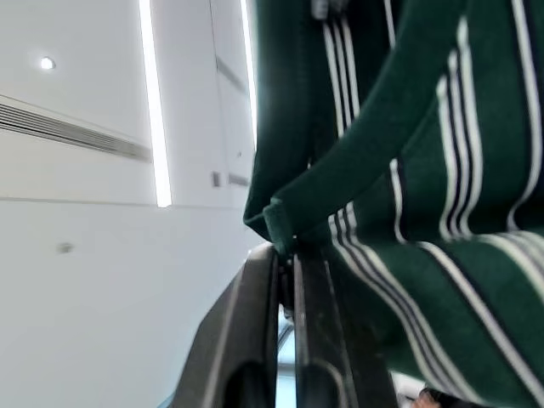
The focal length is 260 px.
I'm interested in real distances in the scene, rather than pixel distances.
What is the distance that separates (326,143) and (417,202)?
0.138 feet

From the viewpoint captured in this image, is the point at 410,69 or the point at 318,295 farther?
the point at 410,69

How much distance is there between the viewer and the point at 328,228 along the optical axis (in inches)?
3.76

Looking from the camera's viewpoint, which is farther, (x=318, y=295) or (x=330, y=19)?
(x=330, y=19)

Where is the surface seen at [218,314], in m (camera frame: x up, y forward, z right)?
(-0.023, 0.063, -0.015)

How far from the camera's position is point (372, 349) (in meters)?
0.057

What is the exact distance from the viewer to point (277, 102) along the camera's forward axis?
0.103 m

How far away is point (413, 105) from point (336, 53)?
0.122 ft

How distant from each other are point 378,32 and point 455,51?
0.029 m

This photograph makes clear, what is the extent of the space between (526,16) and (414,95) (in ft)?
0.154

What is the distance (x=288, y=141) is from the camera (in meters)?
0.105

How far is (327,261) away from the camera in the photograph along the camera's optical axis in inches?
3.05

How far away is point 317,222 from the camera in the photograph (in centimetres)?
9.6

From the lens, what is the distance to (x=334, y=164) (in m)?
0.093

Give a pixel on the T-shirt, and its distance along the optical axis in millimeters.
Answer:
(408, 170), 96 millimeters

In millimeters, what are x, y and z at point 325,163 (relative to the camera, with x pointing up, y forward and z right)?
(21, 93, 17)

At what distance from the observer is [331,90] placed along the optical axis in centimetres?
10.4

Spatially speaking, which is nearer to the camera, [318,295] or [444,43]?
[318,295]
